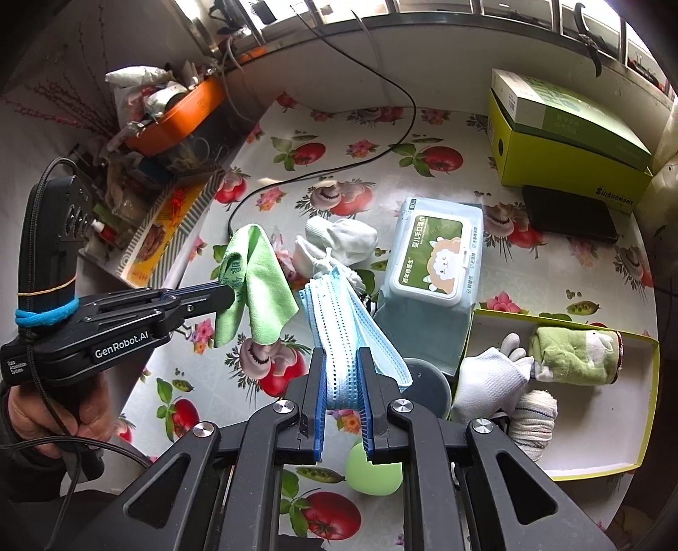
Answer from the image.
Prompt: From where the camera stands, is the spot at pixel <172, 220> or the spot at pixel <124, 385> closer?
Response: spot at pixel <124, 385>

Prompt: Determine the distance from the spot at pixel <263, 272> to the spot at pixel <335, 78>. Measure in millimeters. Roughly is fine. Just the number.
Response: 462

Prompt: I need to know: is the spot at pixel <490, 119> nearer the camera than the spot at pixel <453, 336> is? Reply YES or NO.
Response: NO

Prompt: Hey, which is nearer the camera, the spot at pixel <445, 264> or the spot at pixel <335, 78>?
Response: spot at pixel <445, 264>

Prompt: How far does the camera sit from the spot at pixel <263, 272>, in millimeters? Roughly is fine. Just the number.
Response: 196

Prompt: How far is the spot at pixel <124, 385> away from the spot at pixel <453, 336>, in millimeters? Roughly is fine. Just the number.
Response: 535

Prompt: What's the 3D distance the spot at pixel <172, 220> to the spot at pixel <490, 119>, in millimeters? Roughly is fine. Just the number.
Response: 700

